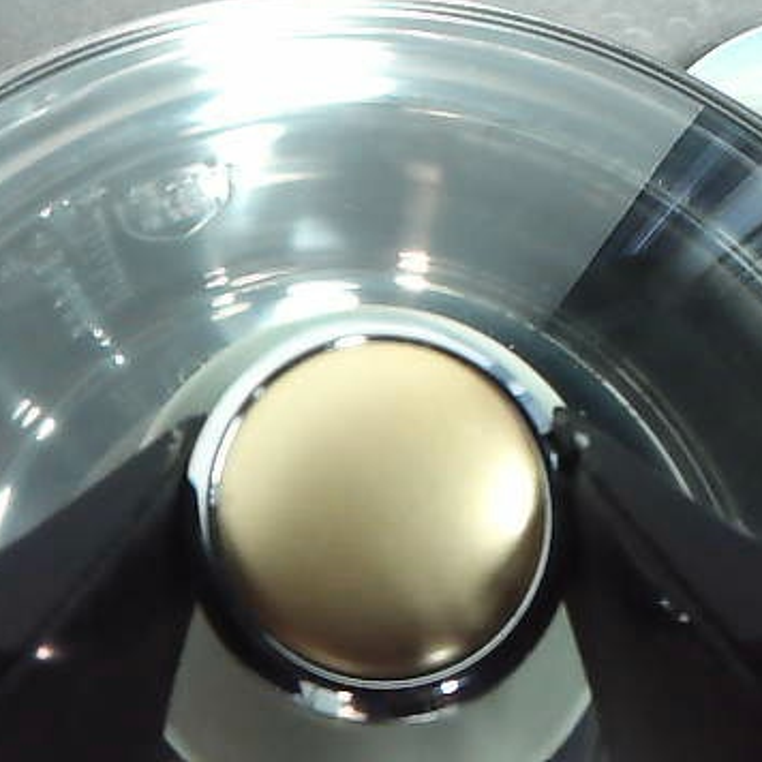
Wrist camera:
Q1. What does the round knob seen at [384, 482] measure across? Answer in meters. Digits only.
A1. 0.037

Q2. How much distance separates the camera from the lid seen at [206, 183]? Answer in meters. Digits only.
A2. 0.213

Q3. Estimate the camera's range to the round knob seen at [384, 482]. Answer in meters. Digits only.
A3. 0.108

